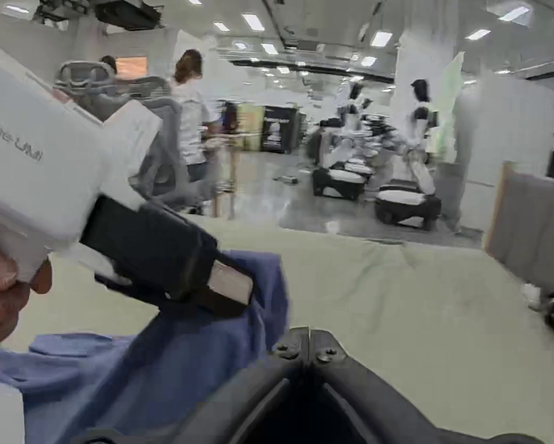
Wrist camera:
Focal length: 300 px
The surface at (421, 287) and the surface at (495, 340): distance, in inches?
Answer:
Straight line: 10.5 in.
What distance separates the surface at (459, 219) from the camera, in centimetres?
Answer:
281.8 cm, roughly.
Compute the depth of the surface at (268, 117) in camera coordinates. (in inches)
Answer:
About 290.2 in from the camera.
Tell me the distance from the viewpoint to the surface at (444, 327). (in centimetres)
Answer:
Roughly 56.8 cm.
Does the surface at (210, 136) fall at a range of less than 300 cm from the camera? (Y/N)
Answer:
Y.
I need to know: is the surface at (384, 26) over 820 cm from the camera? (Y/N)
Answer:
N.
